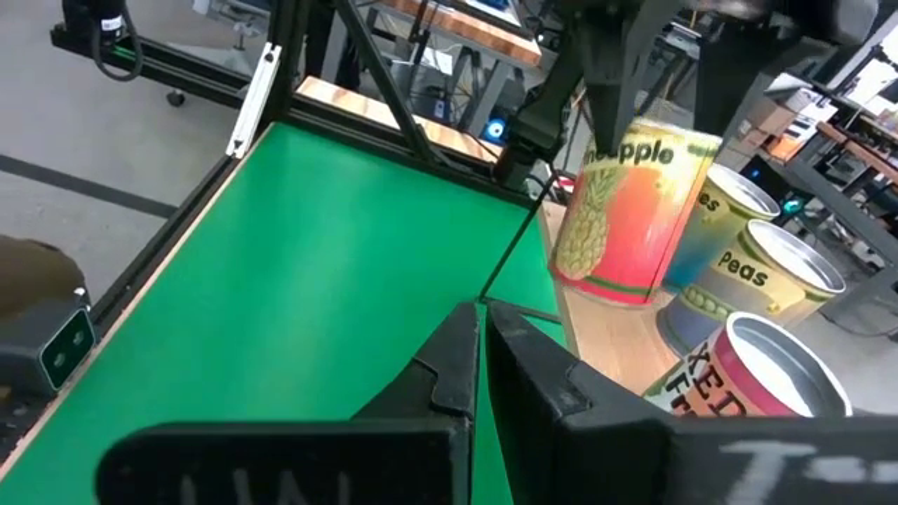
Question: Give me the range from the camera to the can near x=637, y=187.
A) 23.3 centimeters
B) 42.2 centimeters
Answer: A

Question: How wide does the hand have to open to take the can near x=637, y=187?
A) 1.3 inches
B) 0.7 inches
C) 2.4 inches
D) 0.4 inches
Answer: C

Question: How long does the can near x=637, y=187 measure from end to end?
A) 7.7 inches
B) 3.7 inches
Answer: B

